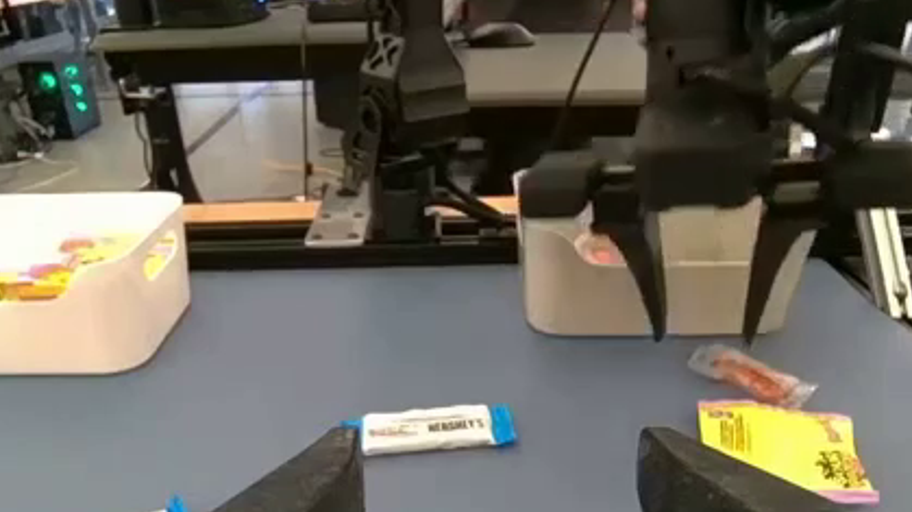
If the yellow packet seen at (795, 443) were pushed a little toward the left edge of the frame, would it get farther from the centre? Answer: No
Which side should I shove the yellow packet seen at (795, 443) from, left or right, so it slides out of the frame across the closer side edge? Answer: Left
